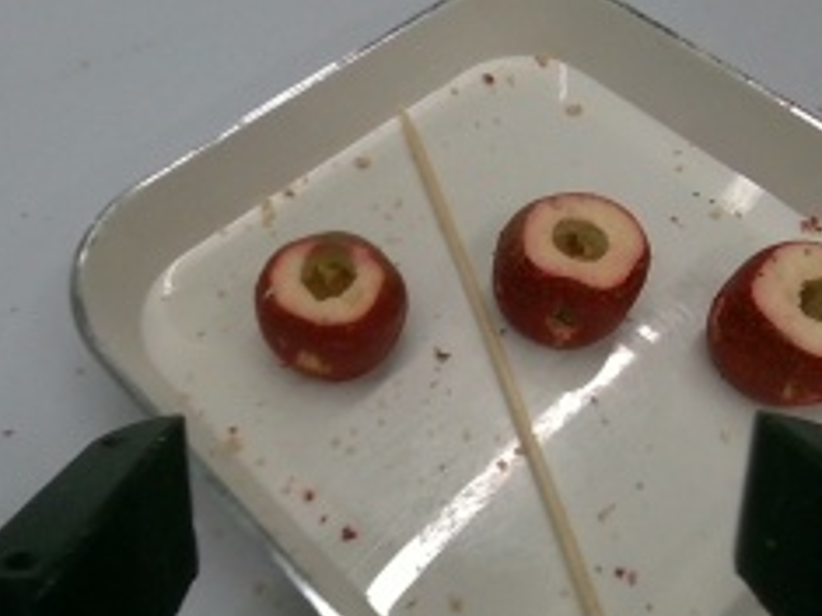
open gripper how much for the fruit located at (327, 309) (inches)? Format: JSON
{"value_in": 1.1}
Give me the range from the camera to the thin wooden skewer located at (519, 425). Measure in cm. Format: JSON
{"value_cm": 14.7}
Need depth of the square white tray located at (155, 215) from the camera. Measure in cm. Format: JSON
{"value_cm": 16.0}
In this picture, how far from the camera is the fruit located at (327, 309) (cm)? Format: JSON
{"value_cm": 14.0}
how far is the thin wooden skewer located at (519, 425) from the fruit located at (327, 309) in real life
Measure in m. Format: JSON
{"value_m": 0.043}
